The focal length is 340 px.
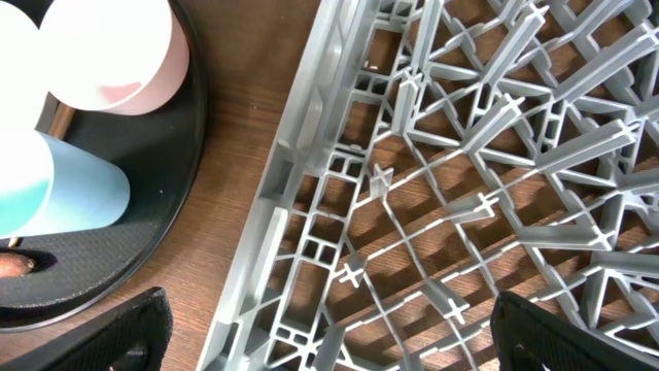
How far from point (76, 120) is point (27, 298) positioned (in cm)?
16.3

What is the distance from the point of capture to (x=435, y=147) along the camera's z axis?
252mm

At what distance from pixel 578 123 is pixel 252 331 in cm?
27.4

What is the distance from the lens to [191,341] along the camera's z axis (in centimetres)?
26.4

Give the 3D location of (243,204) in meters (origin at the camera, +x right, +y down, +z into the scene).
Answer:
(-0.068, 0.017, 0.275)

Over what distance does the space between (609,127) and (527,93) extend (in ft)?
0.284

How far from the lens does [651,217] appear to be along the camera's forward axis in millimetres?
213

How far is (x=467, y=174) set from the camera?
248 mm

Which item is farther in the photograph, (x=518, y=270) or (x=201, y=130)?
(x=201, y=130)

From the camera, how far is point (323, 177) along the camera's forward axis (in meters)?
0.254

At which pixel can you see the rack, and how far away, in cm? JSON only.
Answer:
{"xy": [464, 155], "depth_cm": 24.9}

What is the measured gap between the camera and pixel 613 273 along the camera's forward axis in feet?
0.696

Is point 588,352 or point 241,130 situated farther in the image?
point 241,130

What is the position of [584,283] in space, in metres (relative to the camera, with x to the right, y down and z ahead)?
(0.171, 0.066, 0.219)

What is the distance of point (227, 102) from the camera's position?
292mm

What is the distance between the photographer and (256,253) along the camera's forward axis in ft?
0.553

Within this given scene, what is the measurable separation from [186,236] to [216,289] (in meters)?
0.051

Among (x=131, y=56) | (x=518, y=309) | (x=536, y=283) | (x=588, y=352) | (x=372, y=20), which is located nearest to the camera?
(x=588, y=352)
